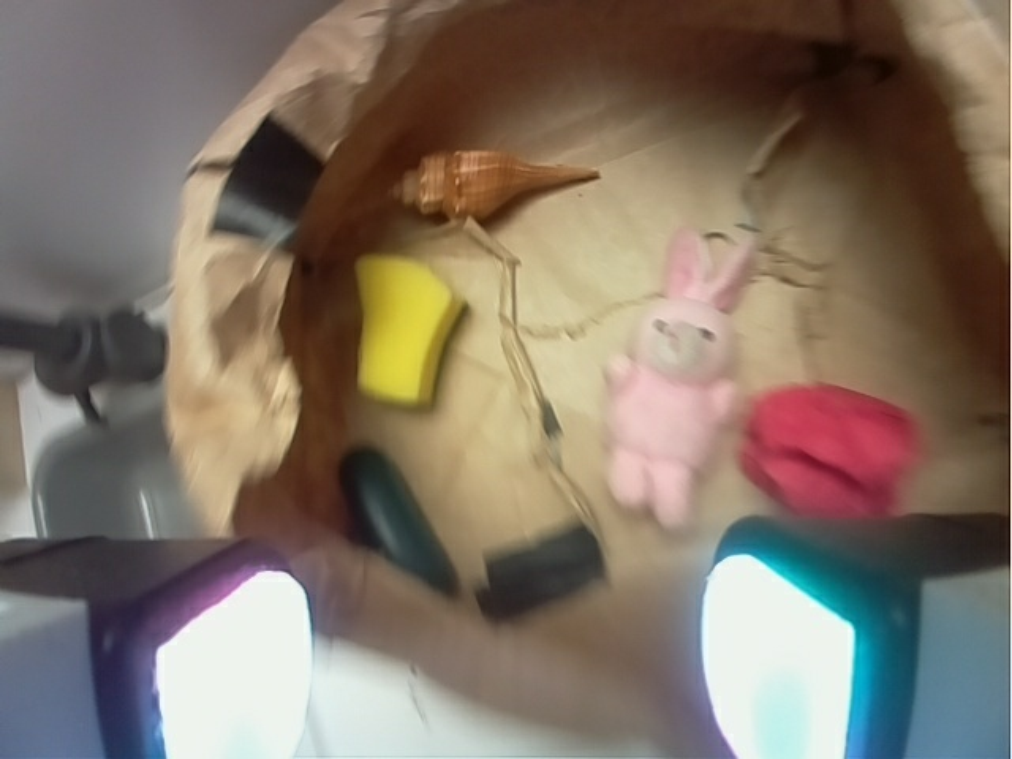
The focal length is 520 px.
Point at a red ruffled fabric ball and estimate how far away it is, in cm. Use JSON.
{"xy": [830, 448], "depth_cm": 14.8}
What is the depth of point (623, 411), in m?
0.19
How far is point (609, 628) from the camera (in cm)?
19.9
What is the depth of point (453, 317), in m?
0.22
